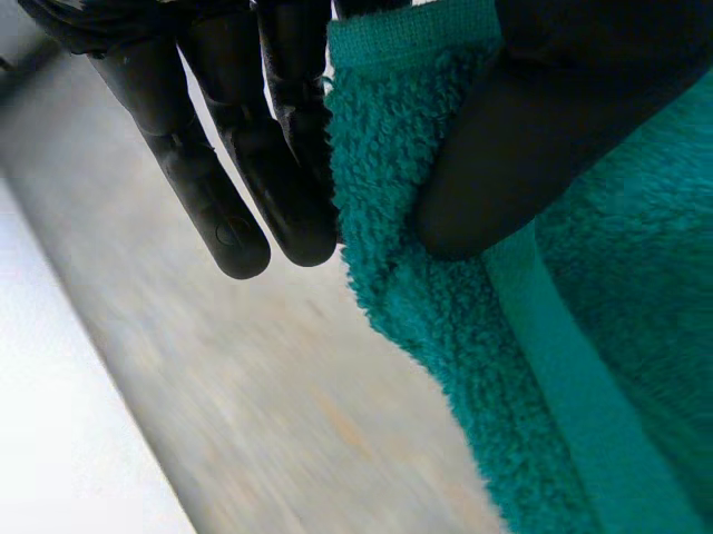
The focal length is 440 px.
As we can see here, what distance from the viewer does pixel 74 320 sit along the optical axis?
71.7 cm

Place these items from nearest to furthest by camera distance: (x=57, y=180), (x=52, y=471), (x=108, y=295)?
(x=52, y=471) → (x=108, y=295) → (x=57, y=180)

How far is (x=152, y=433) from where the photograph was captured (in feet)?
2.005

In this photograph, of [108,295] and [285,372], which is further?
[108,295]

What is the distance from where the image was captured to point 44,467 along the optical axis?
0.493 m

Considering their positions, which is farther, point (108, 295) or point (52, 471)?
point (108, 295)

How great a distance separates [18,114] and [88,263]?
22.91 inches

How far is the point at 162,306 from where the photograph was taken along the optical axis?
696 millimetres

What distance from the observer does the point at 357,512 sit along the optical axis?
49.3 cm

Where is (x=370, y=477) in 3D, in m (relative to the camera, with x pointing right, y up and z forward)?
(0.015, -0.240, 0.504)

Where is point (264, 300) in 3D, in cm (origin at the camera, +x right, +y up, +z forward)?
(-13.6, -4.4, 64.1)

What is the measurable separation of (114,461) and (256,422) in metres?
0.184

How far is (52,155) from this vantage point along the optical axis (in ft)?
3.126

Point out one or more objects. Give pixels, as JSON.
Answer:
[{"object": "green towel", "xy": [446, 313]}]

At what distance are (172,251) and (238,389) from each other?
0.282m

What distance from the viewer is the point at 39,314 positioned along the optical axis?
68.2cm

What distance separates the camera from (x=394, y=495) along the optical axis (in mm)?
488

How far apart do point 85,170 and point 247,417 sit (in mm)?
662
